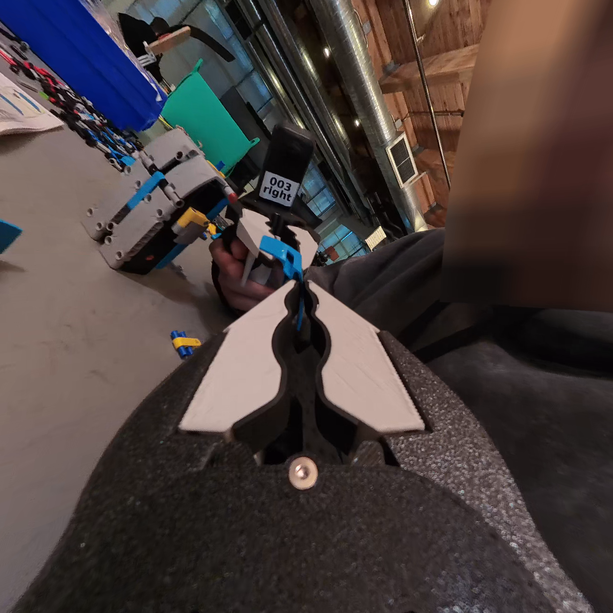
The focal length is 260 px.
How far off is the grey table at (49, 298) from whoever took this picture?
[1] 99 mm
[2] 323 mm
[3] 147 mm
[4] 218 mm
3
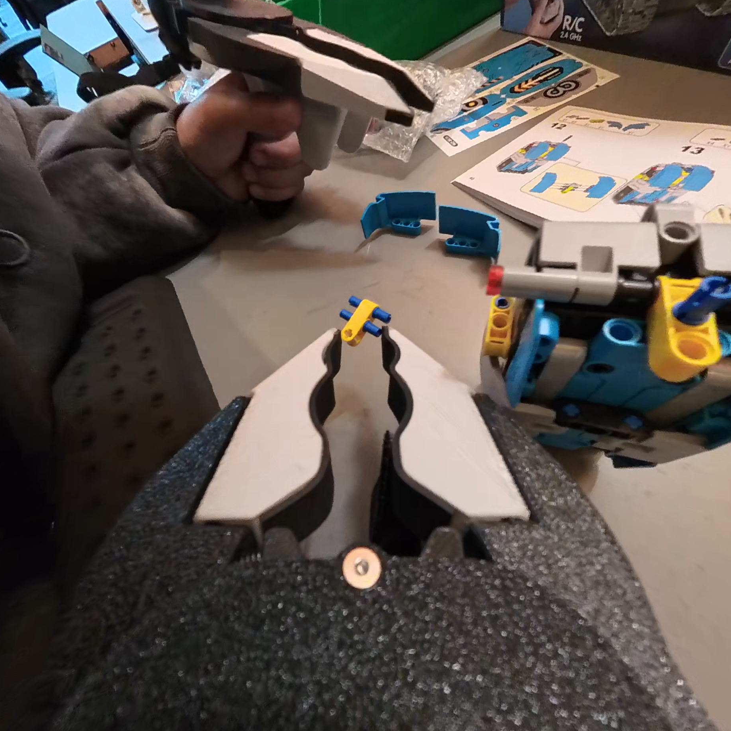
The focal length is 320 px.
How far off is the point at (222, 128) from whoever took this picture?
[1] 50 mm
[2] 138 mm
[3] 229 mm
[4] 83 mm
3
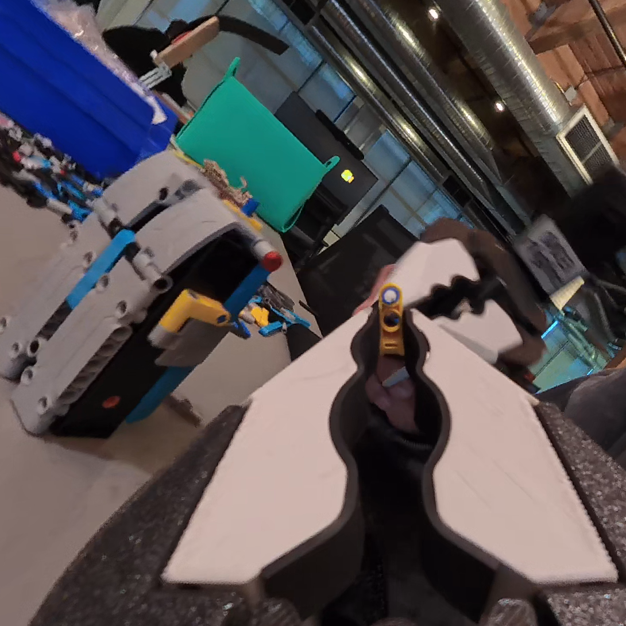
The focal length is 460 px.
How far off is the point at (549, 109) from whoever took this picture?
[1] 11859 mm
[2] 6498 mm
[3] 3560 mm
3
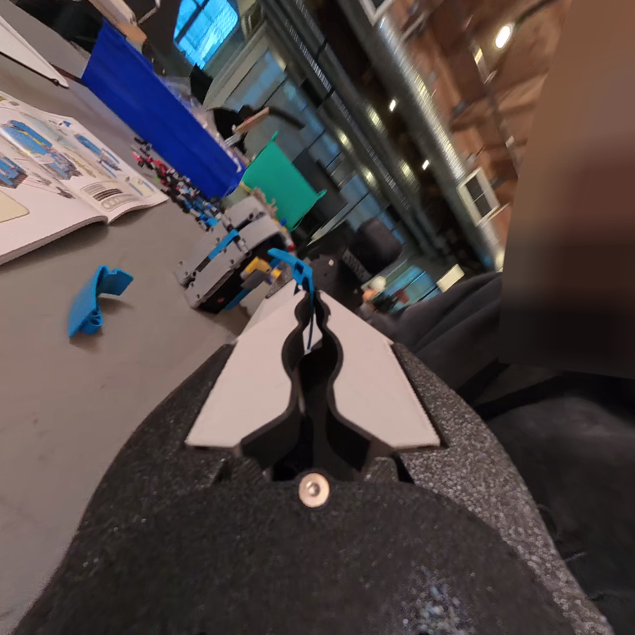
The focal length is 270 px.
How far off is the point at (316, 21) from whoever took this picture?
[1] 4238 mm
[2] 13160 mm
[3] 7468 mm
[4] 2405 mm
1
